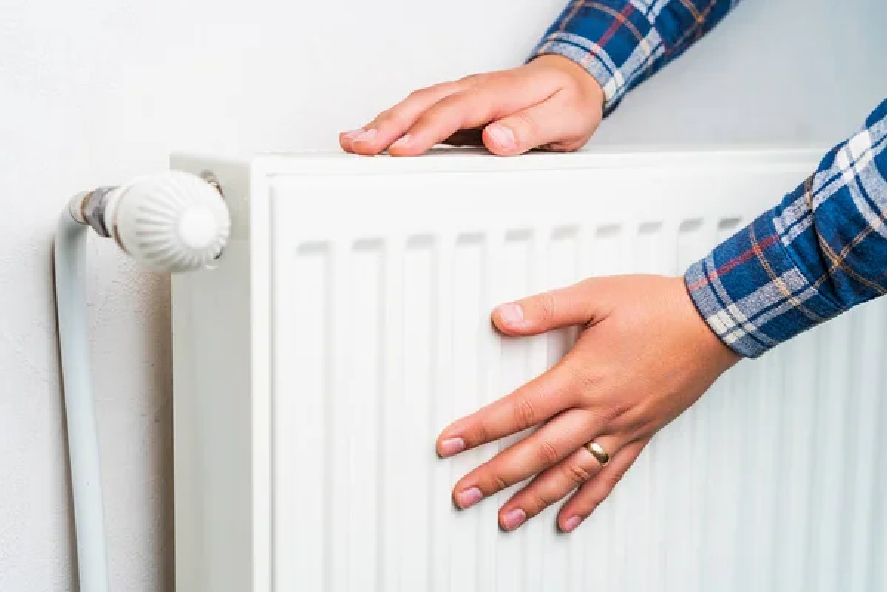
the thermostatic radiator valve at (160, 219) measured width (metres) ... 0.052
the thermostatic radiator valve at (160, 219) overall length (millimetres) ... 86
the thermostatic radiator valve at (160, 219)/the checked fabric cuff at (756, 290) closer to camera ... thermostatic radiator valve
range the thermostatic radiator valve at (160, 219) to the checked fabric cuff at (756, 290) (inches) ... 15.3
